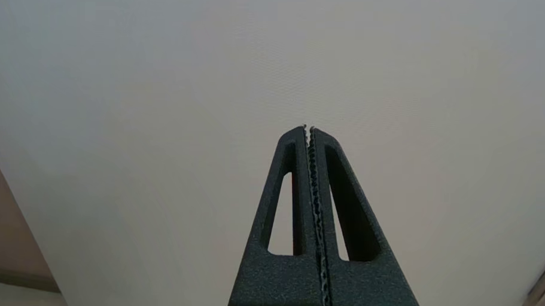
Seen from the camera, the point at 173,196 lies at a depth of 25.7 in.
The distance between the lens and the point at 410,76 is 19.1 in.
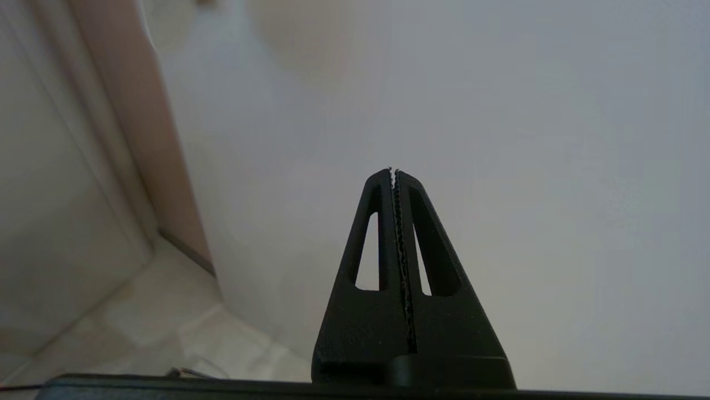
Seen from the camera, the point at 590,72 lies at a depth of 9.8 in.
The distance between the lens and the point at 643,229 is 11.7 in.
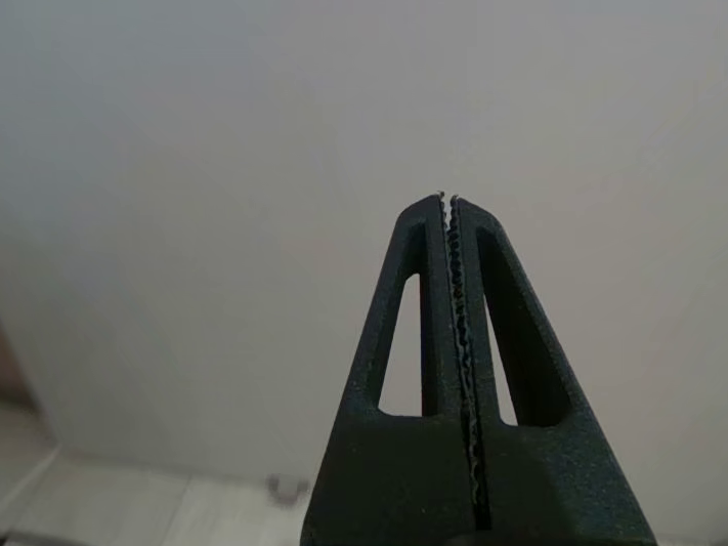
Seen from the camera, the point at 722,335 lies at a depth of 24.2 in.
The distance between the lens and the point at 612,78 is 18.3 in.
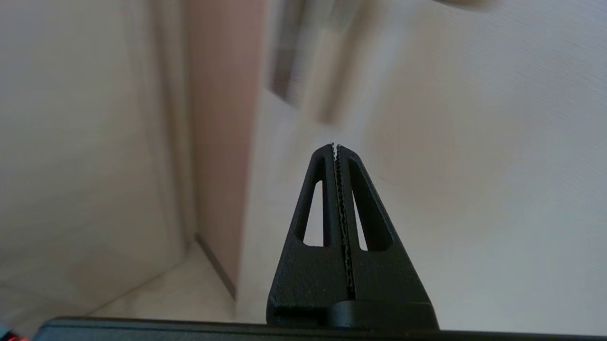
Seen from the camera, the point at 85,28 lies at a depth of 18.2 in.
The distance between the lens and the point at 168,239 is 35.8 in.
